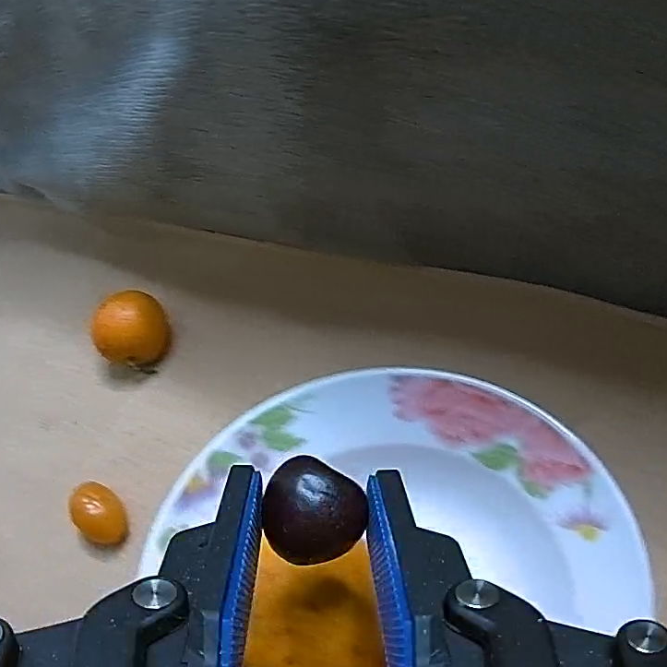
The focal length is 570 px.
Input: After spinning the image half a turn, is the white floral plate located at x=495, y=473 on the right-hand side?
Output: No
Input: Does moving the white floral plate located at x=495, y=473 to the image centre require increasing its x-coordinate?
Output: No
